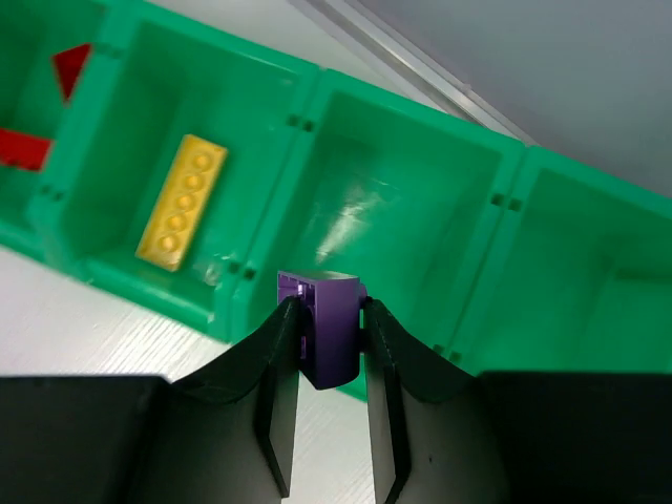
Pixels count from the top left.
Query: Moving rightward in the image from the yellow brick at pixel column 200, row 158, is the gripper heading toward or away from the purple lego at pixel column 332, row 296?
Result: Toward
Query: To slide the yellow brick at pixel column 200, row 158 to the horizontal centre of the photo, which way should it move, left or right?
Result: Right
